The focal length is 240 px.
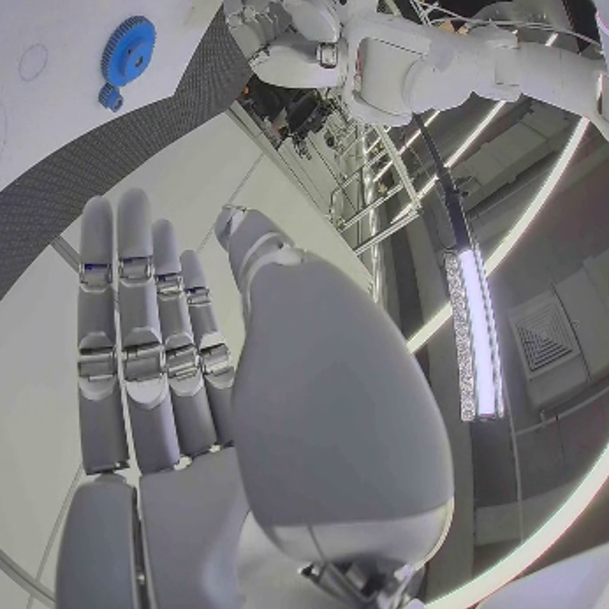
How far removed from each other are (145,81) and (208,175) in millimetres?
944

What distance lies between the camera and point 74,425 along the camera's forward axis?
61.3 cm

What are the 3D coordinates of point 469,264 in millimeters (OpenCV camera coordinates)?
(474, -88, 604)

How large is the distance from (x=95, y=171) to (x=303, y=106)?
171.1cm

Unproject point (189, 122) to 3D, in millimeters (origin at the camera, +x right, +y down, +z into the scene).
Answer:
(-226, -306, 398)

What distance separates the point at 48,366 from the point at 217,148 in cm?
104.1

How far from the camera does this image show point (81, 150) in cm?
15.2

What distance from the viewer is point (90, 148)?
165mm

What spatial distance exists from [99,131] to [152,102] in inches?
3.48

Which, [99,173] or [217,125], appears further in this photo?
[217,125]

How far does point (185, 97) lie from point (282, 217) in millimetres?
867

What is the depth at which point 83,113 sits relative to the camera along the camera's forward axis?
4.82 inches

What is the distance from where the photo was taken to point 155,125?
275 millimetres

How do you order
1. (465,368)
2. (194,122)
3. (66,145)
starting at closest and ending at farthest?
(66,145)
(194,122)
(465,368)

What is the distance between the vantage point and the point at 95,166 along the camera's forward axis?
0.195m

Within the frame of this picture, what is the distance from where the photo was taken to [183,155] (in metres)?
0.884

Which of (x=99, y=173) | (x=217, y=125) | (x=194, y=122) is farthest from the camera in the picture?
(x=217, y=125)

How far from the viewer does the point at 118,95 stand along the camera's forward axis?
13.4 cm

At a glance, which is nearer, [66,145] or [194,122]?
[66,145]

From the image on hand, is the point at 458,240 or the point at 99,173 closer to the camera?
the point at 99,173

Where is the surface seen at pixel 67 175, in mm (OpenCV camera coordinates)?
(-241, -112, 152)

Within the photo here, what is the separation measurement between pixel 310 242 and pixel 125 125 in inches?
39.30

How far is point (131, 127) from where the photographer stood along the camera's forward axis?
21.6 centimetres
